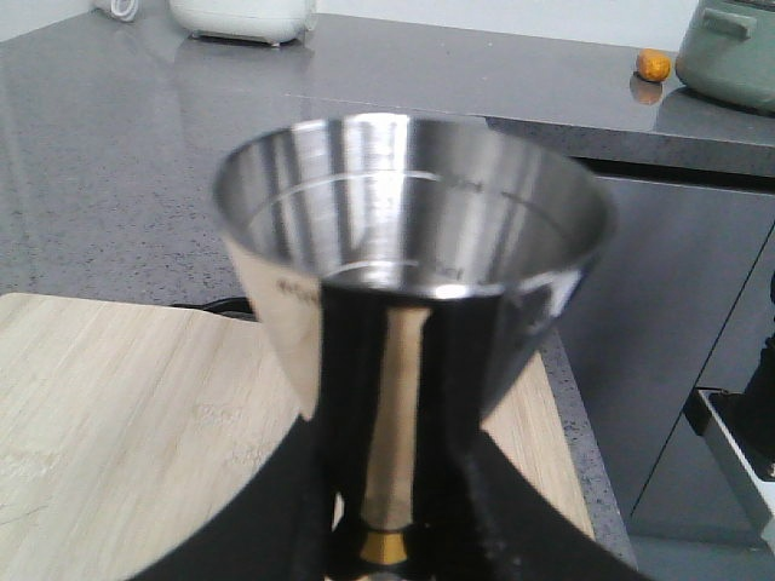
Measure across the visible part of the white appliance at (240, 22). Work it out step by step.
True size ≈ 20.0 cm
Endpoints: (178, 22), (313, 22)
Size in the image = 313 − 178 = 135 px
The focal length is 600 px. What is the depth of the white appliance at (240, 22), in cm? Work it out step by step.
Distance = focal length × true size / size in the image = 600 × 20.0 / 135 = 88.9 cm
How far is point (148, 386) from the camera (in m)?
0.260
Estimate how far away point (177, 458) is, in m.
0.230
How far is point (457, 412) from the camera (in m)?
0.068
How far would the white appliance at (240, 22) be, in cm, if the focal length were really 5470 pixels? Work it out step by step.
Distance = focal length × true size / size in the image = 5470 × 20.0 / 135 = 810.4 cm
